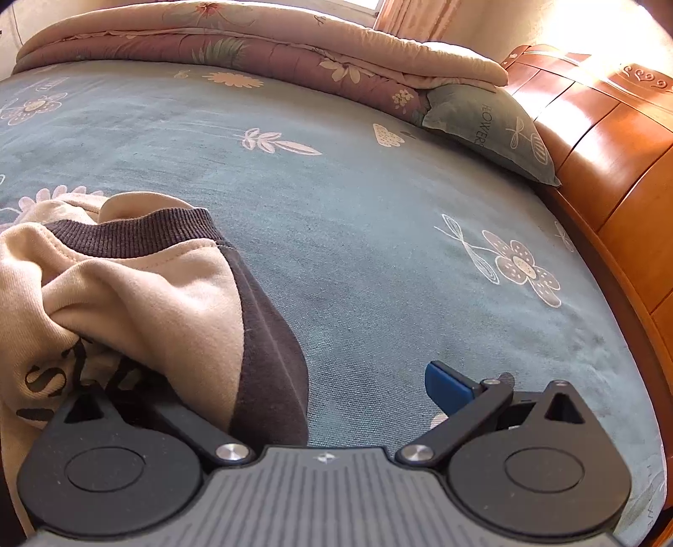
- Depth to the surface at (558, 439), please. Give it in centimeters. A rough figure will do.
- 5 cm
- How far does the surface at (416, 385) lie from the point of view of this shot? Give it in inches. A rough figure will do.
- 8 in
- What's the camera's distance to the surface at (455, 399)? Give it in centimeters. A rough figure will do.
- 10 cm
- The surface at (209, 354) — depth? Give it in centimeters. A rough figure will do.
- 9 cm
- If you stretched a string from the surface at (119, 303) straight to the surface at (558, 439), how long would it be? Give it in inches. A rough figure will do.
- 5 in
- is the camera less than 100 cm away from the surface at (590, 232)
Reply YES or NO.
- YES
